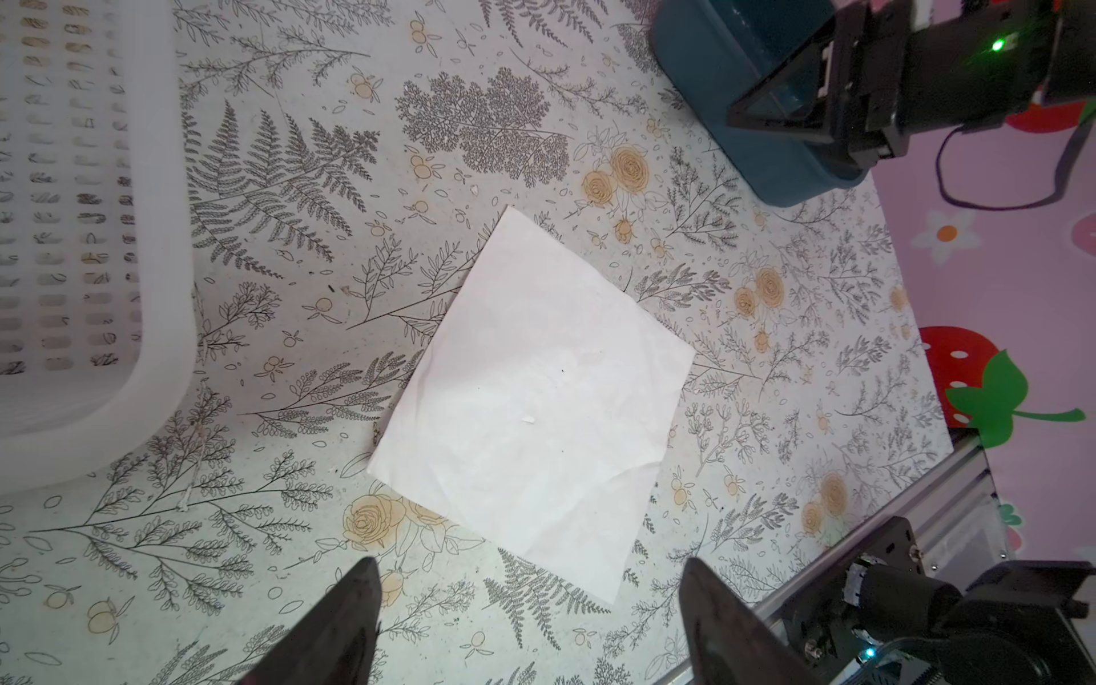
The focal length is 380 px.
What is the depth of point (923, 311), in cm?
50.9
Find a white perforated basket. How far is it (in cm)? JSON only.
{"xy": [89, 238], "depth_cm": 19.1}
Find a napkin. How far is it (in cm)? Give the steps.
Position in the image: (533, 404)
Edges: (485, 539), (617, 289)
Size in the image = √((617 - 485)² + (539 - 289)²) = 283 px
Real size ≈ 20.0 cm
Distance from the camera = focal length × real size / size in the image = 380 × 20.0 / 283 = 26.9 cm
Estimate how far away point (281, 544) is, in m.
0.209
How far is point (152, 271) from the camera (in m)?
0.120
